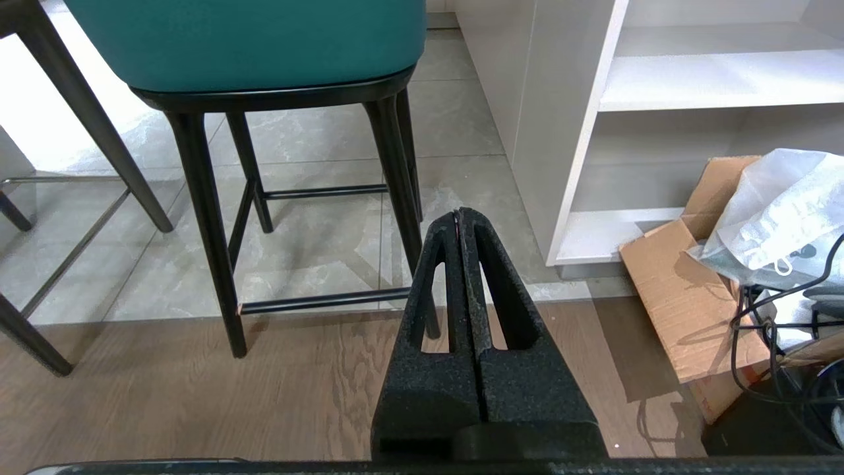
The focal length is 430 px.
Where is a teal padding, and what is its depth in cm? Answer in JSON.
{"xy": [177, 45], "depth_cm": 42.5}
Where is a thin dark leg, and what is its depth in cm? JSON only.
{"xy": [244, 139], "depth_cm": 88.5}
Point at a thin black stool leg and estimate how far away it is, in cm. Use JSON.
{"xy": [186, 123], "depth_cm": 55.5}
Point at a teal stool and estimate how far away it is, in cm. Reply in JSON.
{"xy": [229, 57], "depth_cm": 44.1}
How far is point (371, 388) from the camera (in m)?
0.794
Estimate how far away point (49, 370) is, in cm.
79.5
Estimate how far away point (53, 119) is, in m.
1.568
